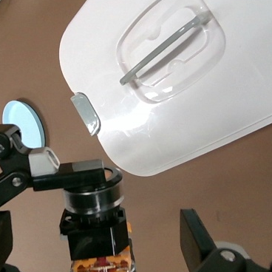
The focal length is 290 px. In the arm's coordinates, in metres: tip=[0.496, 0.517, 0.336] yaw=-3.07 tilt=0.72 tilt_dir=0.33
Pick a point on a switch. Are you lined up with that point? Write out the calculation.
Switch: pixel (98, 236)
Going straight down, the gripper lands at: (215, 129)
Error right in the image: about -0.017 m
Error up in the image: about -0.036 m
Image right, in the arm's axes = (cos(yaw), sin(yaw)) = (cos(-3.07), sin(-3.07)) = (-0.997, -0.072)
Image up, in the arm's axes = (-sin(yaw), cos(yaw)) = (0.072, -0.997)
Move = error right * image right + error up * image up = -0.017 * (-0.997, -0.072) + (-0.036) * (0.072, -0.997) = (0.014, 0.037) m
Target = tip + move = (0.496, 0.517) + (0.014, 0.037) = (0.510, 0.554) m
Length of the move = sqrt(0.014^2 + 0.037^2) = 0.040 m
Lined up (within 0.02 m)? 0.040 >= 0.02, so no
